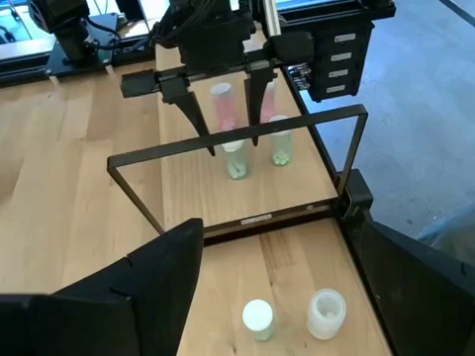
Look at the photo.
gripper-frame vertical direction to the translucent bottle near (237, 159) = down
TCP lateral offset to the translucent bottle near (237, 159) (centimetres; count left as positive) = 3.3
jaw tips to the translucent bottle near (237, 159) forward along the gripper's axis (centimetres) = 28.8
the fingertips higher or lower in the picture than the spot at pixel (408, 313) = higher
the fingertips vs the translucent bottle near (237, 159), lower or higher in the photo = lower
